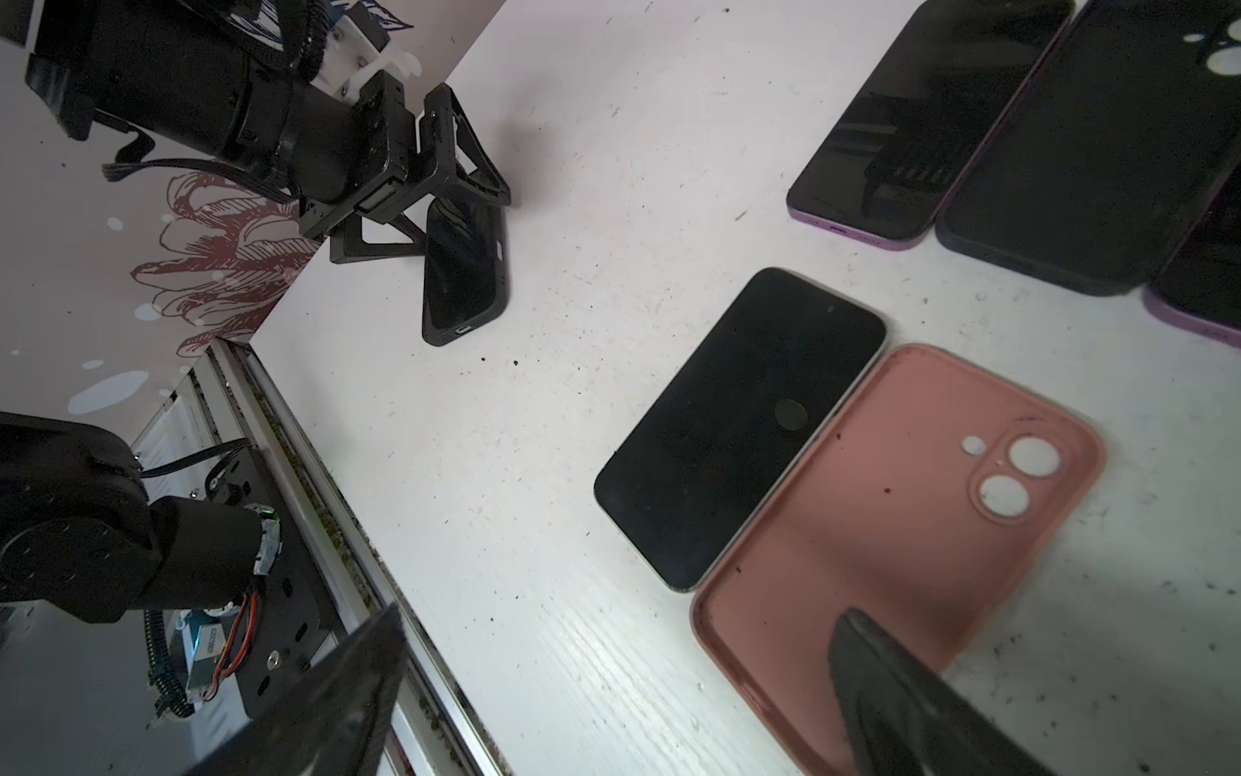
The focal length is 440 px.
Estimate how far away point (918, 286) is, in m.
0.202
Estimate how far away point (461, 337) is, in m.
0.323
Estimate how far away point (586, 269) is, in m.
0.295
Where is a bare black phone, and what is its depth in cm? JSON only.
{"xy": [467, 268], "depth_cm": 33.5}
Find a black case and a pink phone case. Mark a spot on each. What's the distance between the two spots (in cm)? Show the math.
Black case: pixel (1109, 160), depth ≈ 18.2 cm
Pink phone case: pixel (876, 531), depth ≈ 17.2 cm
Gap across the image ≈ 17.6 cm
Depth gap = 18.2 - 17.2 = 1.0 cm
Distance = √(gap across the image² + depth gap²) = √(17.6² + 1.0²) = 17.6 cm
